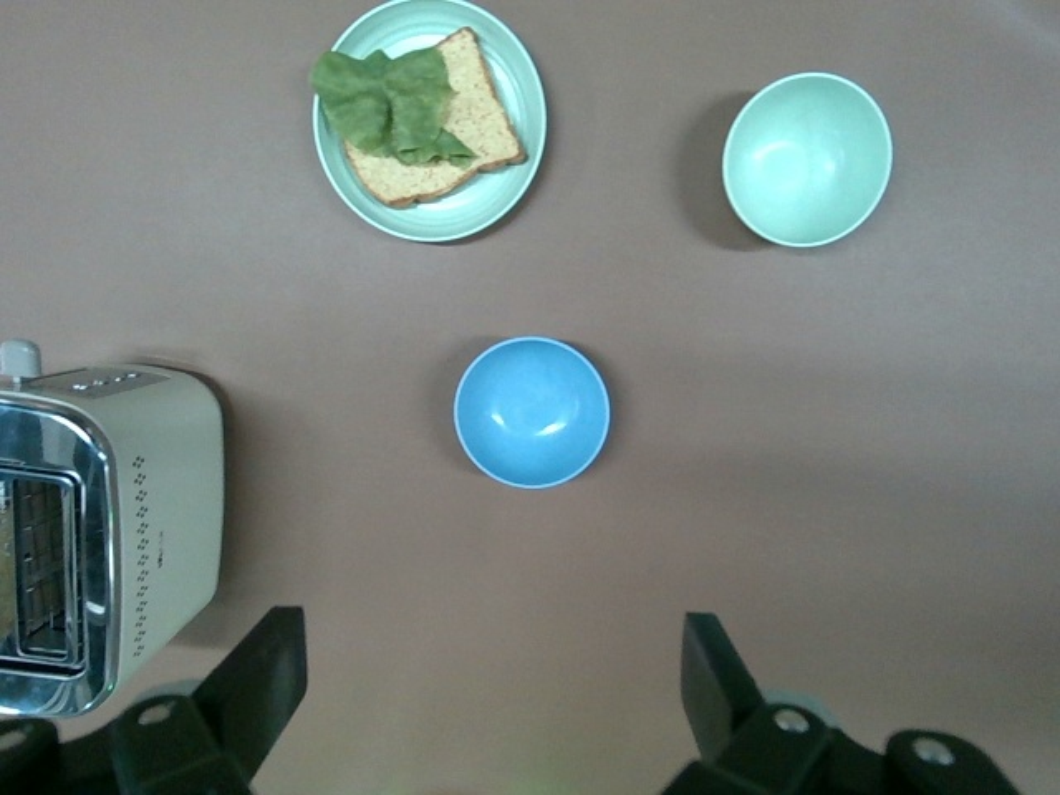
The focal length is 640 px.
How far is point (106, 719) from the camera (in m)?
0.69
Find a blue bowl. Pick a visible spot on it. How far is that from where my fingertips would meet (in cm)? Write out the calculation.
Where the fingertips would meet: pixel (494, 647), depth ≈ 16.4 cm
Blue bowl: pixel (532, 406), depth ≈ 60.6 cm
Ahead = object depth - fingertip depth = 60.6 - 16.4 = 44.2 cm
Right of the fingertips ≈ 0.8 cm
Down from the fingertips ≈ -6.0 cm
Total distance = sqrt(ahead^2 + right^2 + down^2) = sqrt(44.2^2 + 0.8^2 + (-6.0)^2) = 44.6 cm
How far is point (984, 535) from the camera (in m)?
0.62
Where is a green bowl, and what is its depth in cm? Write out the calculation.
Pixel: (807, 148)
Edge pixels: (807, 73), (807, 245)
Apparent size = 245 - 73 = 172 px
Physical size ≈ 13.7 cm
Distance = focal length * physical size / apparent size = 640 * 13.7 / 172 = 51.0 cm
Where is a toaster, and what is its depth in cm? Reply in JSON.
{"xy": [111, 451], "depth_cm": 45.3}
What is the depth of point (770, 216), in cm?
56.1
